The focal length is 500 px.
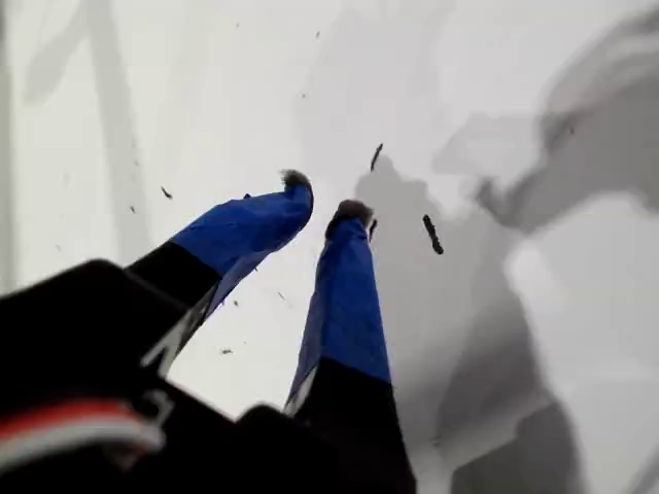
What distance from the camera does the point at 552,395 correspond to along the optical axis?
174mm

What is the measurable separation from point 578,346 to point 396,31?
0.13m

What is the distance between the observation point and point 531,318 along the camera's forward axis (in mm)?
174

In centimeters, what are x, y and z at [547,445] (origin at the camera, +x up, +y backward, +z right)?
(-7.0, -17.9, 7.8)

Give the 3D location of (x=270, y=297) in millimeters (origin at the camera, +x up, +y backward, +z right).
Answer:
(-24, -231, -26)

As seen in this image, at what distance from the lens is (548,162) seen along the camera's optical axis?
6.51 inches

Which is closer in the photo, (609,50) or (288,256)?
(609,50)

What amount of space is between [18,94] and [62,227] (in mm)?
90

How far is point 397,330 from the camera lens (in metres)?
0.20

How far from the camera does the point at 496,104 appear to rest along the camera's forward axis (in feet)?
0.56

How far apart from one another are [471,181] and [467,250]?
0.03 m

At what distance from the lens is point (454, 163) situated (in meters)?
0.18

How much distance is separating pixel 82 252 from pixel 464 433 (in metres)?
0.23

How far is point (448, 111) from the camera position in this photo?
0.18m

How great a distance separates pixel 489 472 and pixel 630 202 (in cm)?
10.8

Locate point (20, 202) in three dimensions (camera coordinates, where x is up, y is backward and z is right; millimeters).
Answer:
(28, -326, -196)

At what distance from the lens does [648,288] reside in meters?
0.16

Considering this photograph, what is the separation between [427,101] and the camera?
0.18 metres

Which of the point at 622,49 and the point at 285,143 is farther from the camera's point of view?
the point at 285,143

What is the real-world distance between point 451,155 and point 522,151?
0.078 ft

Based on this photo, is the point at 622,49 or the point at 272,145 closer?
the point at 622,49
